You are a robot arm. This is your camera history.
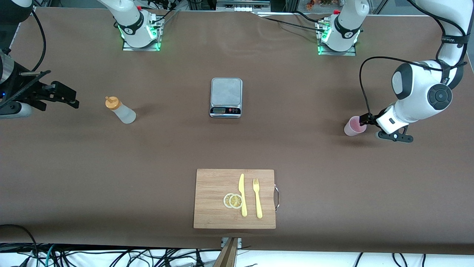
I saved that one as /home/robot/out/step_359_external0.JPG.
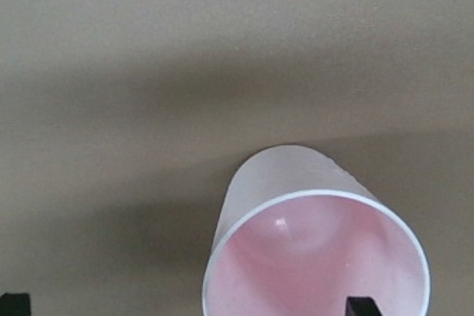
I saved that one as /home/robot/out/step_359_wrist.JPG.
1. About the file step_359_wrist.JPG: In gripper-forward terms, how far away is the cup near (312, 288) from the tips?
68 millimetres
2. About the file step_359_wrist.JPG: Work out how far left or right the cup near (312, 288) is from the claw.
48 millimetres right
